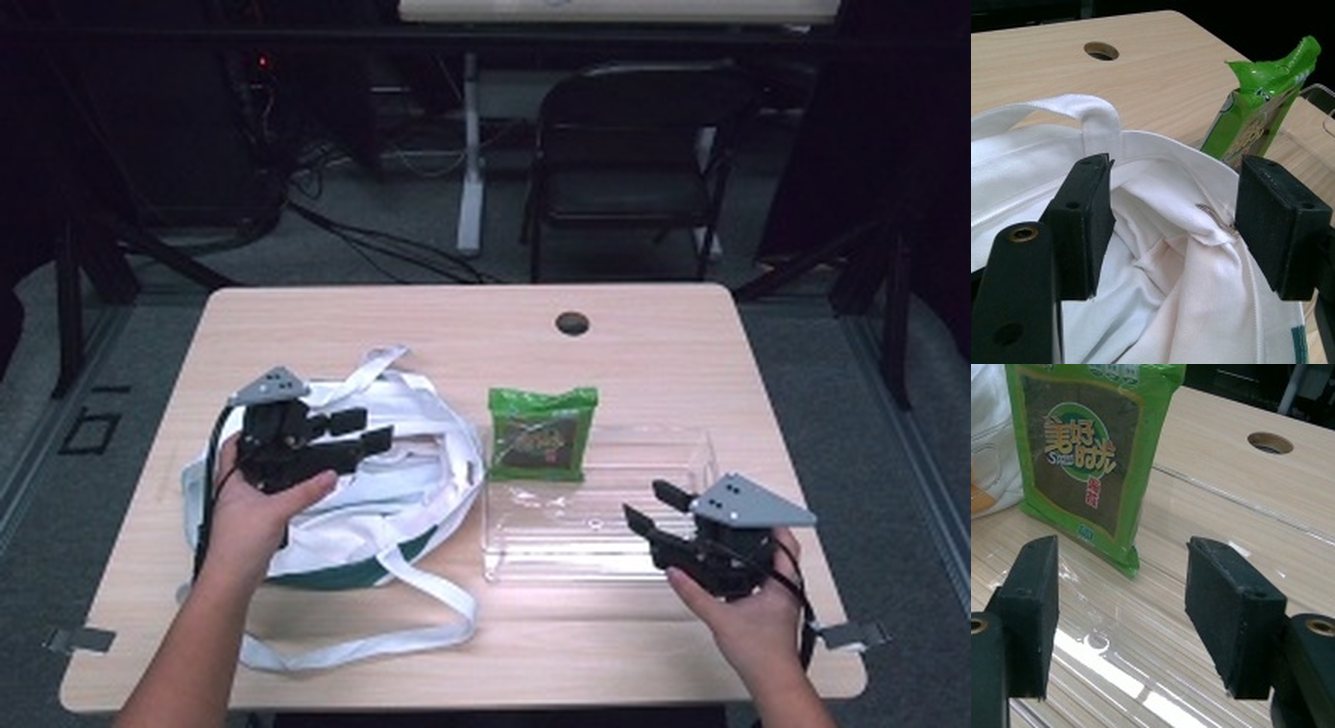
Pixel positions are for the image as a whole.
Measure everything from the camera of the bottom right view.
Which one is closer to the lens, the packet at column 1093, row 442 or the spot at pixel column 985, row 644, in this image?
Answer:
the spot at pixel column 985, row 644
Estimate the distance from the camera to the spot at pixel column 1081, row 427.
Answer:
20.7 centimetres
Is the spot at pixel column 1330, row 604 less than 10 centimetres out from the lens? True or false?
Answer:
false
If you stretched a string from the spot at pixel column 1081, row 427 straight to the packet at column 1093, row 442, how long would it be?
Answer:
1.1 centimetres
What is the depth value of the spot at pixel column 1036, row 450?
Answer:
23.6 centimetres
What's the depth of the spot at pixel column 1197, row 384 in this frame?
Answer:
167.4 centimetres
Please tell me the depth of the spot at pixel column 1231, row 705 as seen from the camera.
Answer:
20.7 centimetres
